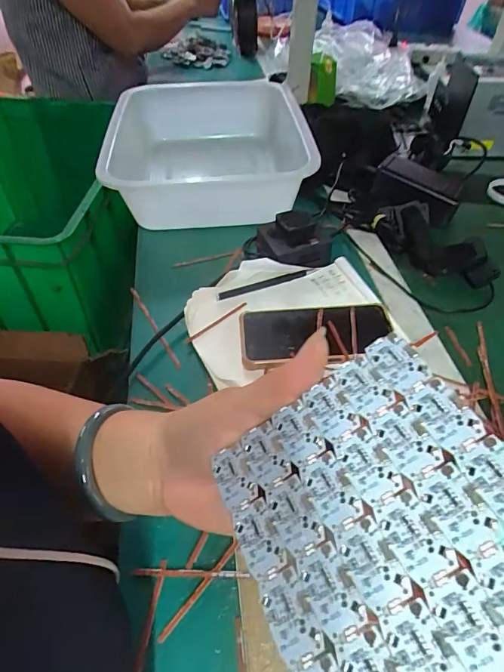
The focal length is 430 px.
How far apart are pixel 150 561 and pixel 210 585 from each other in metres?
0.05

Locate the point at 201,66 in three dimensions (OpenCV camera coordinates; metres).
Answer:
(-0.138, -0.740, 1.187)

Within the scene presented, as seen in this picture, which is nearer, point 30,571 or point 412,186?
point 30,571

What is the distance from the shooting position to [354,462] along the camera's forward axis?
175mm

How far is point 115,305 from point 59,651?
0.56m

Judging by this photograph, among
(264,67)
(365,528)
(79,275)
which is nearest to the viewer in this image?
(365,528)

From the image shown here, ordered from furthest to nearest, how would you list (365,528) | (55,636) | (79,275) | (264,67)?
(264,67) > (79,275) > (55,636) > (365,528)

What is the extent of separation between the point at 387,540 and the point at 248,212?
52.4cm

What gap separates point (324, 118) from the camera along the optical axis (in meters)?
0.76

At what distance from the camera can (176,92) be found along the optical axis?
783 mm

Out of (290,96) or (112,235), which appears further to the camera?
(112,235)

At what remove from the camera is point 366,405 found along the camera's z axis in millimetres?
185

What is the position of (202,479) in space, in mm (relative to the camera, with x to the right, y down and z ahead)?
(-25, 71, 215)

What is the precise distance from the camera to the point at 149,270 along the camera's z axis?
2.221 ft

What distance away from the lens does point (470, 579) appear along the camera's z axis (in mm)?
139

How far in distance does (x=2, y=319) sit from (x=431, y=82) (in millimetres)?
992

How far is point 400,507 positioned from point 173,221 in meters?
0.55

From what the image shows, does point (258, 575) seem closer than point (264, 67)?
Yes

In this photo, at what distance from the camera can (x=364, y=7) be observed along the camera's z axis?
138.9cm

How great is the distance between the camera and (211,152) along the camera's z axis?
869 mm

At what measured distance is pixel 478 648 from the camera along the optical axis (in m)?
0.13

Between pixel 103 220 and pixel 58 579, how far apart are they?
71.6 cm

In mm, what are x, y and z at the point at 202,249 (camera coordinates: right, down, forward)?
(-77, -134, 670)
